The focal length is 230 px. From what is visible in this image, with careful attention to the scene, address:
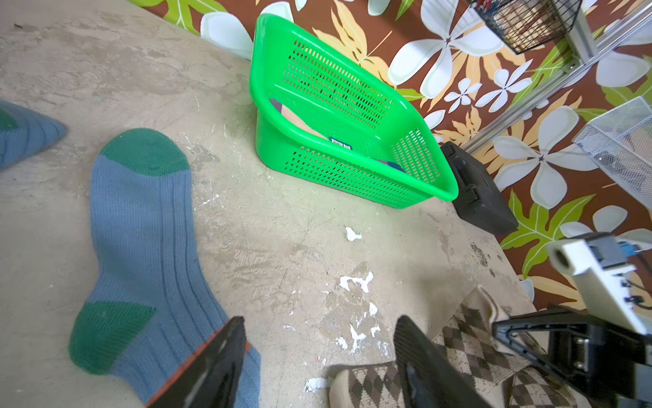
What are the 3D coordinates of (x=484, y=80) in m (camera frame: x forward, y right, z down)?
(0.611, 0.431, -0.302)

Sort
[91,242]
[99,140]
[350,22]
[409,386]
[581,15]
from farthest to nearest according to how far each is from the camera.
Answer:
1. [581,15]
2. [350,22]
3. [99,140]
4. [91,242]
5. [409,386]

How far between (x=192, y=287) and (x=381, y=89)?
1.539 feet

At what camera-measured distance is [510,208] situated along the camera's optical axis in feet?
2.27

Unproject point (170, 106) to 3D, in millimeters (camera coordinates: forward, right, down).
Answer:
(284, -191, -110)

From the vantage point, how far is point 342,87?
461mm

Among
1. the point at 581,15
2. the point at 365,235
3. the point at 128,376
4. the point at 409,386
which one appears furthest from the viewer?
the point at 581,15

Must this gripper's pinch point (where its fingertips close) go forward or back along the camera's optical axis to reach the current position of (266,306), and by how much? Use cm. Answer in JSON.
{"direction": "forward", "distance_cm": 12.9}

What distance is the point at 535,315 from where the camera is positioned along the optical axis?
0.25m

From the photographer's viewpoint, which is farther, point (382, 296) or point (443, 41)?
point (443, 41)

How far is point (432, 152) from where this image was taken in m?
0.46

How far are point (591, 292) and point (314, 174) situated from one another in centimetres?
32.4

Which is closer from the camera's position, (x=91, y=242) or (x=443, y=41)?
(x=91, y=242)

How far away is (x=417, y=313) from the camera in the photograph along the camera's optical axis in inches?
12.96

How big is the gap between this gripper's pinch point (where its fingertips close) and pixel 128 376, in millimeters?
144

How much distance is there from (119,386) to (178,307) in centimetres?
5.2

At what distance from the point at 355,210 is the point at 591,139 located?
0.54 m

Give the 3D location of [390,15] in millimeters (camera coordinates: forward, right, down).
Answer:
(452, 132, -343)

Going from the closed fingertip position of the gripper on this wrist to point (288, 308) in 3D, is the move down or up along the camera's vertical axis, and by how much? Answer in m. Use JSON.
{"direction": "down", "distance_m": 0.053}

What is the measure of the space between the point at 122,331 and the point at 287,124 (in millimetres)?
202

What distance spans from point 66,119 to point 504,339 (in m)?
0.48

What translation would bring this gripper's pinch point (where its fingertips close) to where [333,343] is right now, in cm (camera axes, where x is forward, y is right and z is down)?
(14.6, 1.0, 9.1)

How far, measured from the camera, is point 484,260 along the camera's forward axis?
534mm

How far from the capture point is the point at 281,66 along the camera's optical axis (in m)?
0.40

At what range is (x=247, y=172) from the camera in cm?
29.6

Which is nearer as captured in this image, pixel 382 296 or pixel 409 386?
pixel 409 386

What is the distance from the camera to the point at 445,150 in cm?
66.9
